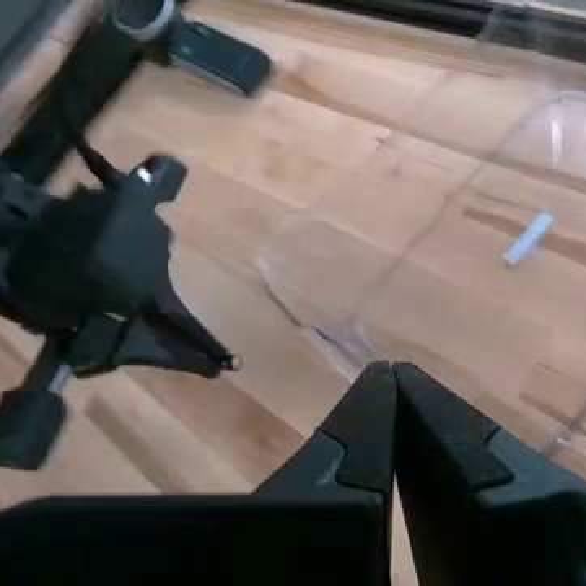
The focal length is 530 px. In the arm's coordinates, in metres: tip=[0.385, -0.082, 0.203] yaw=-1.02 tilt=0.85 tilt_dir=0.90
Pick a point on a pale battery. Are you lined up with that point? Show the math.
Pale battery: at (528, 238)
Going straight down, the gripper lands at: (511, 478)
Offset right in the picture ≈ 0.028 m
Offset up in the picture ≈ 0.145 m
Picture right, in the arm's axes = (cos(yaw), sin(yaw)) = (cos(-1.02), sin(-1.02)) = (0.523, -0.852)
Picture up, in the arm's axes = (-sin(yaw), cos(yaw)) = (0.852, 0.523)
Move = offset right × picture right + offset up × picture up = 0.028 × (0.523, -0.852) + 0.145 × (0.852, 0.523) = (0.138, 0.052) m
Target = tip + move = (0.385, -0.082) + (0.138, 0.052) = (0.523, -0.030) m
Distance to move = √(0.138² + 0.052²) = 0.147 m
Lined up (within 0.02 m)? 0.147 ≥ 0.02, so no
